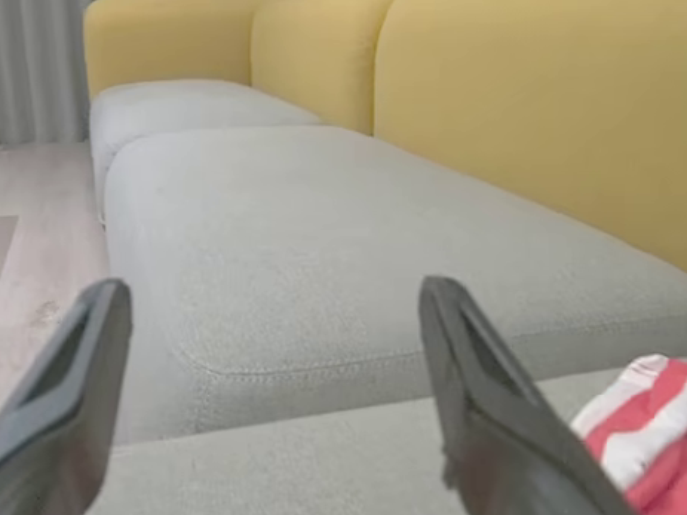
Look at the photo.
Is the camera more than 31 centimeters away from the spot at pixel column 514, row 303? Yes or no?
Answer: Yes.
Tell me which of the spot at pixel column 582, row 217 and the spot at pixel column 17, row 221 sits nearer to the lens. Use a full sentence.
Answer: Of the two, the spot at pixel column 582, row 217 and the spot at pixel column 17, row 221, the one nearest the camera is the spot at pixel column 582, row 217.
Which is at a greater distance from the camera, the spot at pixel column 267, row 51 or the spot at pixel column 451, row 217? Use a full sentence.
Answer: As for the spot at pixel column 267, row 51 and the spot at pixel column 451, row 217, the farther away is the spot at pixel column 267, row 51.
Which is nearer to the camera, would you say: the spot at pixel column 468, row 471 or the spot at pixel column 671, row 401? Use a full sentence.
Answer: Looking at the spot at pixel column 468, row 471 and the spot at pixel column 671, row 401, what sits nearer the lens is the spot at pixel column 468, row 471.
So how far is the spot at pixel column 671, row 401 from the spot at pixel column 267, row 51? Use a full sentence.
Answer: distance from the spot at pixel column 671, row 401 to the spot at pixel column 267, row 51 is roughly 228.2 centimeters
